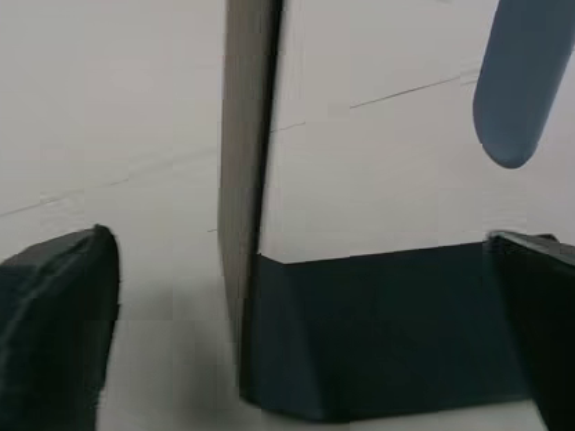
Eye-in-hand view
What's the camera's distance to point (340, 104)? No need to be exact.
23 centimetres or so.
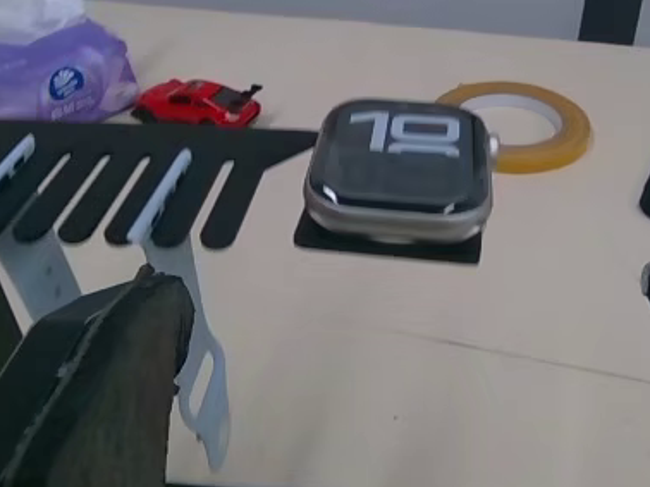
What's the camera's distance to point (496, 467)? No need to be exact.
28 centimetres or so.
